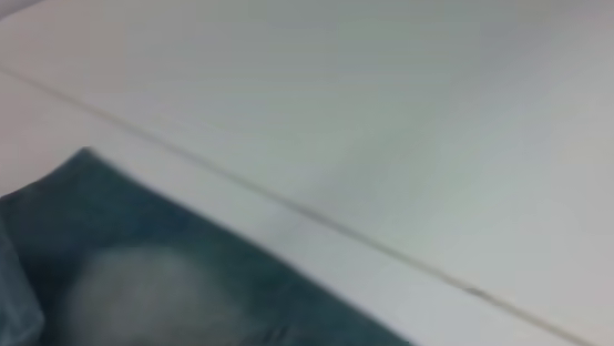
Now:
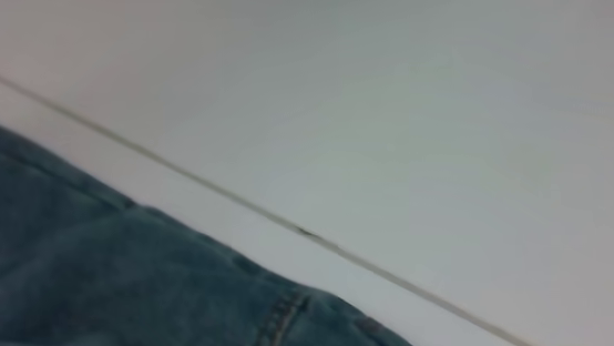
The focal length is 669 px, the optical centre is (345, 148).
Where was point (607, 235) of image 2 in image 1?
out of view
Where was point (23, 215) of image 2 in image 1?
[258, 284]
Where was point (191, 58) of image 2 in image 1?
[372, 142]
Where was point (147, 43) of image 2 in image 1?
[336, 132]
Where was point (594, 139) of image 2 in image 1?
out of view
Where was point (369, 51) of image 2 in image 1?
[530, 121]
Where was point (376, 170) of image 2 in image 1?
[544, 234]
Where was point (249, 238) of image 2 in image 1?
[435, 299]
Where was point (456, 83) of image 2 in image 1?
out of view
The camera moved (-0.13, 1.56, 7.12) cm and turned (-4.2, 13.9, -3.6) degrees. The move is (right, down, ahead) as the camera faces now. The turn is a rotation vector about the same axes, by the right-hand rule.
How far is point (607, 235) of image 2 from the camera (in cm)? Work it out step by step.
Same point in image 1: out of view, so can't triangulate
Depth ≈ 41.5 cm
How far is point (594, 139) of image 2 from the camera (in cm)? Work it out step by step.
Same point in image 1: out of view, so can't triangulate
Depth ≈ 49.3 cm
